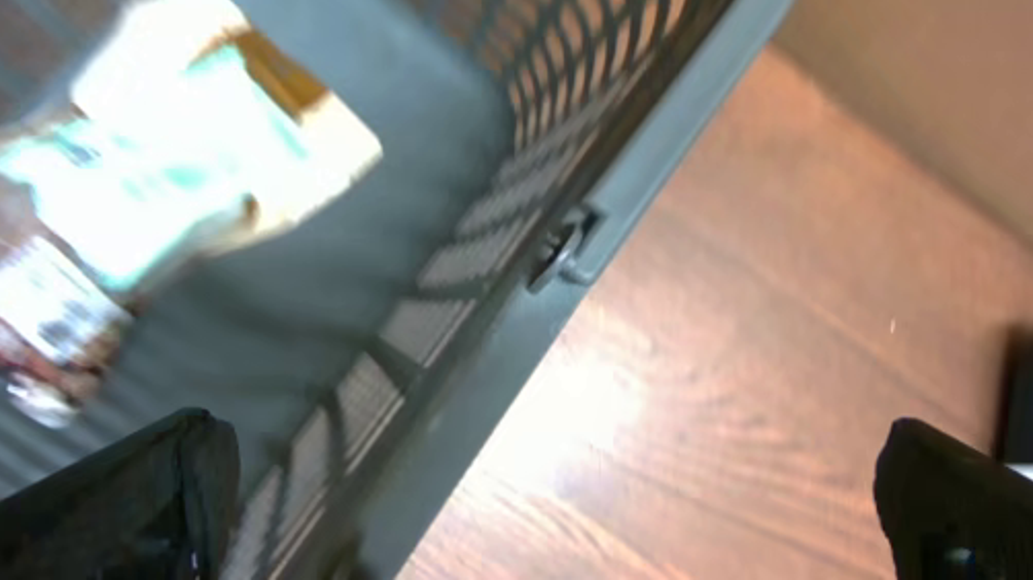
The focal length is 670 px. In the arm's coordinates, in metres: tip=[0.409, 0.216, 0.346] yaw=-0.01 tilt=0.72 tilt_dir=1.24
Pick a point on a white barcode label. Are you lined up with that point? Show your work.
White barcode label: pixel (38, 291)
Spot straight below the gripper: (468, 410)
Offset right in the picture ≈ -0.178 m
Offset up in the picture ≈ 0.041 m
Picture right, in the arm's axes = (cos(yaw), sin(yaw)) = (cos(-0.01), sin(-0.01)) = (1.000, -0.010)
Picture up, in the arm's axes = (-sin(yaw), cos(yaw)) = (0.010, 1.000)
Move = offset right × picture right + offset up × picture up = -0.178 × (1.000, -0.010) + 0.041 × (0.010, 1.000) = (-0.178, 0.043) m
Goal = tip + move = (0.409, 0.216) + (-0.178, 0.043) = (0.231, 0.259) m
Length of the move = √((-0.178)² + 0.043²) = 0.183 m
Lined up (within 0.02 m)? 0.183 ≥ 0.02, so no
